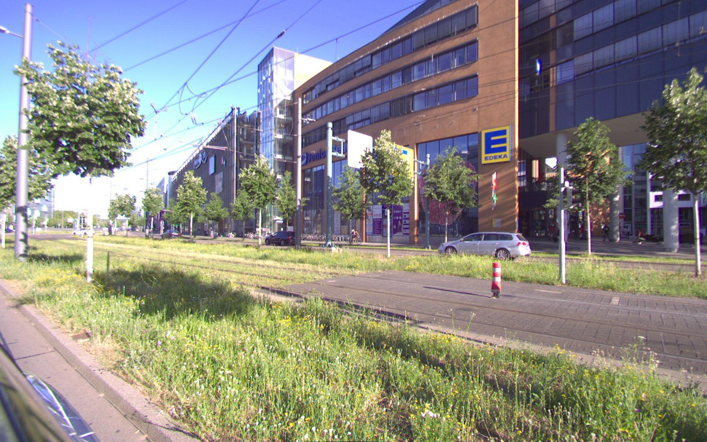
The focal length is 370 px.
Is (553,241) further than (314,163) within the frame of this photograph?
No

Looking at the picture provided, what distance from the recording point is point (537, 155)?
41649 millimetres

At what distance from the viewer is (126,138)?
28.3 ft

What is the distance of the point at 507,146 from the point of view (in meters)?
31.8

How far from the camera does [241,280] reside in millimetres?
11839

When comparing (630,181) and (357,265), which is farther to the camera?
(630,181)

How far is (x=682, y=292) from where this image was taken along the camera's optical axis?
30.7 feet

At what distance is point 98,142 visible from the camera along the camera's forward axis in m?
8.41

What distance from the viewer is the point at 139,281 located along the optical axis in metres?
9.88

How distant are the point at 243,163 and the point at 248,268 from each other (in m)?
57.3

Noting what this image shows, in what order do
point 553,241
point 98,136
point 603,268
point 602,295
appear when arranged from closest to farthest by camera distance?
point 98,136 → point 602,295 → point 603,268 → point 553,241

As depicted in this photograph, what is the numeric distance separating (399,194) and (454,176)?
12275mm

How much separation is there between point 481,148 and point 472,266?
73.3 feet

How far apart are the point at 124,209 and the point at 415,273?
47.2 metres

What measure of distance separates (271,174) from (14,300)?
19.4 meters

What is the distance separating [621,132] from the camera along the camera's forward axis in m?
32.2

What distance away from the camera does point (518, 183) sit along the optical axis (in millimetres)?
31949

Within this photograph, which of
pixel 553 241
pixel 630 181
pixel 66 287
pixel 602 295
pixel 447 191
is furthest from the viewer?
pixel 553 241

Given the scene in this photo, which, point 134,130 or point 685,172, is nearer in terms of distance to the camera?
point 134,130

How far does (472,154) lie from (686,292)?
30.2m

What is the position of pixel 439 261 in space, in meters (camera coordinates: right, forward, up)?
(3.93, 15.72, -1.74)

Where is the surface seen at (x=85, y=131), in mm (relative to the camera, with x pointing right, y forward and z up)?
(-5863, 8224, 1915)

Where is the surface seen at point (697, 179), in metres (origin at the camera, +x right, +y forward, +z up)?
(11.03, 11.58, 1.22)
